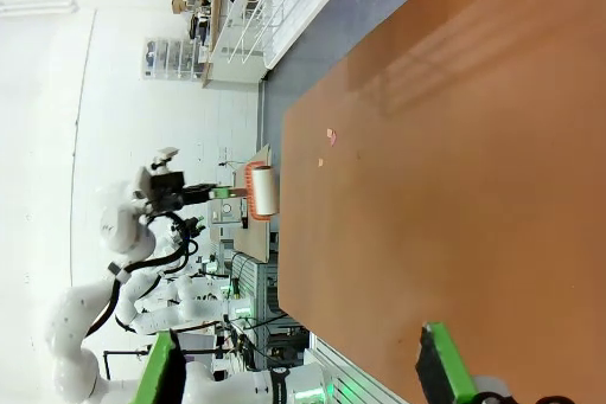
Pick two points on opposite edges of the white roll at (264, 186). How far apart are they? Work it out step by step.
Actual size: about 10.7 cm
Edge pixels: (262, 166), (268, 214)
Apparent size = sqrt((268 - 262)^2 + (214 - 166)^2) = 48 px
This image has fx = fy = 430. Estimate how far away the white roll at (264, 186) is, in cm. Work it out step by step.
Depth = focal length * actual size / apparent size = 430 * 10.7 / 48 = 95.9 cm
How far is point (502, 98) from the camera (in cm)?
43.0
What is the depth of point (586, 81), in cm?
31.3
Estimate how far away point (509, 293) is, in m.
0.418
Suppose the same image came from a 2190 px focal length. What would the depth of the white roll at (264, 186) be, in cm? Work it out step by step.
Depth = focal length * actual size / apparent size = 2190 * 10.7 / 48 = 488.2 cm
